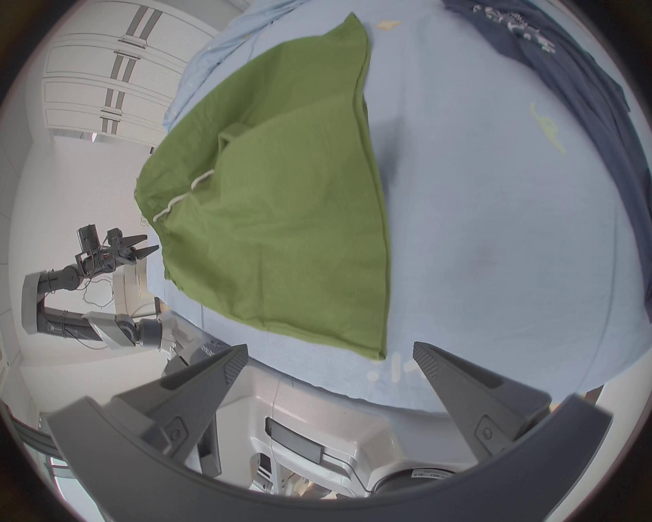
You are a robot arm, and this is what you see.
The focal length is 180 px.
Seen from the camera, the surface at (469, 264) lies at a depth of 10 cm.
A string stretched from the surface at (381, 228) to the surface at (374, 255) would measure 2 cm.
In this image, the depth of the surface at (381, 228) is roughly 11 cm.
